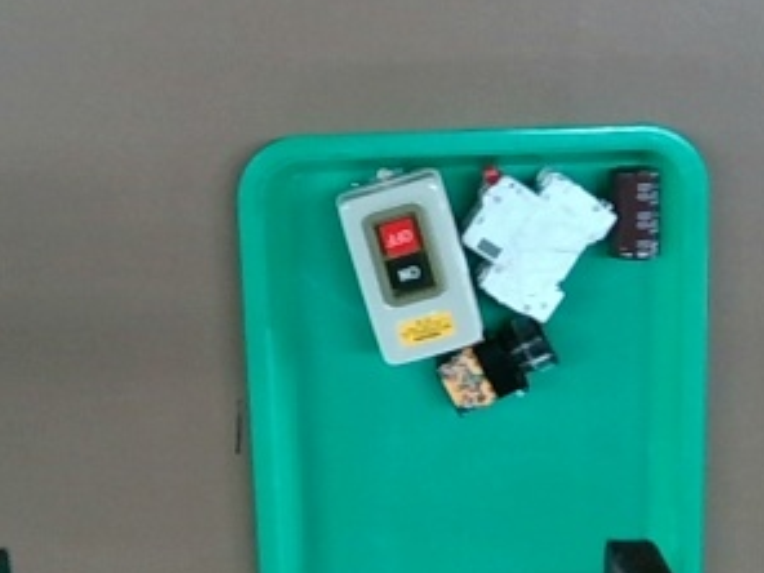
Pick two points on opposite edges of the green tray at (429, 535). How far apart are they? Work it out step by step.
Actual size ≈ 26.3 cm
Edge pixels: (249, 409), (703, 393)
Size in pixels = √((703 − 249)² + (409 − 393)²) = 454 px
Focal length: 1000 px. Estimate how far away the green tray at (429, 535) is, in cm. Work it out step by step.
Distance from the camera = focal length × actual size ÷ size in pixels = 1000 × 26.3 ÷ 454 = 57.9 cm
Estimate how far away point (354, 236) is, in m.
0.537
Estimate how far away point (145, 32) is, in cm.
56.7
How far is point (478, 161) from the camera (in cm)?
57.2
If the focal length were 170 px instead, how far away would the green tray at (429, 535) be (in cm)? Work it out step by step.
Distance from the camera = focal length × actual size ÷ size in pixels = 170 × 26.3 ÷ 454 = 9.8 cm
